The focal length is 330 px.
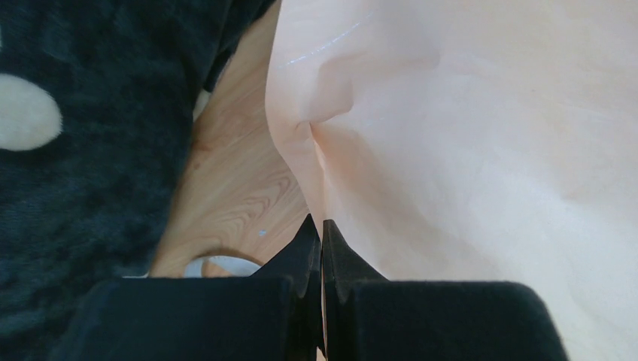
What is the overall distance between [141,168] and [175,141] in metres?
0.036

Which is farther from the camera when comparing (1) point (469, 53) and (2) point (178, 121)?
(2) point (178, 121)

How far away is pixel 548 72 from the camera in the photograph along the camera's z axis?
202mm

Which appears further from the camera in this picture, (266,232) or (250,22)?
(266,232)

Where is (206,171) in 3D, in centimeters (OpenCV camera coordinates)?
(-12.0, -1.2, 32.9)

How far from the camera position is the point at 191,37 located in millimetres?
237

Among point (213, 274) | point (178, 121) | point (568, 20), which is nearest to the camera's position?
point (568, 20)

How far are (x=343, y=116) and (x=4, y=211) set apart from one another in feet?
0.696

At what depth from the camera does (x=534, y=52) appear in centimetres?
20.1

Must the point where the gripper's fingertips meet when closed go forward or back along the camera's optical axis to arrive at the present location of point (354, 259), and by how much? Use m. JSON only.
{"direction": "back", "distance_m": 0.054}

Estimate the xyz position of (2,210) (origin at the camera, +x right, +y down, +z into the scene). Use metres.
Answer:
(-0.189, 0.016, 0.189)

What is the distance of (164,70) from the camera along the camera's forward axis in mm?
231

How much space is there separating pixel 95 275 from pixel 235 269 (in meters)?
0.121

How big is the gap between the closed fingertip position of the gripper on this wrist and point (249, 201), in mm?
192

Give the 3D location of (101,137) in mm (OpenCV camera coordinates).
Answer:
(-152, -32, 219)

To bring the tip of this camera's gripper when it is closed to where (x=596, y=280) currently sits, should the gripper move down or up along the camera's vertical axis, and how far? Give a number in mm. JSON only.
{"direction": "down", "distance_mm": 47}

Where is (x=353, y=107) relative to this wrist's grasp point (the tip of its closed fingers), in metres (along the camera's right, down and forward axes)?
(0.020, -0.069, 0.067)

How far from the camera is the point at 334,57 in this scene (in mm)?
206

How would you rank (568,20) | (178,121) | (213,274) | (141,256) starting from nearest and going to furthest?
(568,20) < (178,121) < (141,256) < (213,274)

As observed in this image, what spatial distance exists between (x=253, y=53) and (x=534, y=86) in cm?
22.9

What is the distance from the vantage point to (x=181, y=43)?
23.3cm

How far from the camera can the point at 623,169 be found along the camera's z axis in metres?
0.208

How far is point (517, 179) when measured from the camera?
21.7 centimetres

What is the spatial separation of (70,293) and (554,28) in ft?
1.308

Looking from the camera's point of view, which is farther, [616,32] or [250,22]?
[250,22]

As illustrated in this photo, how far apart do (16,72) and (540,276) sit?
332mm

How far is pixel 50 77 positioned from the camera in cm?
17.6
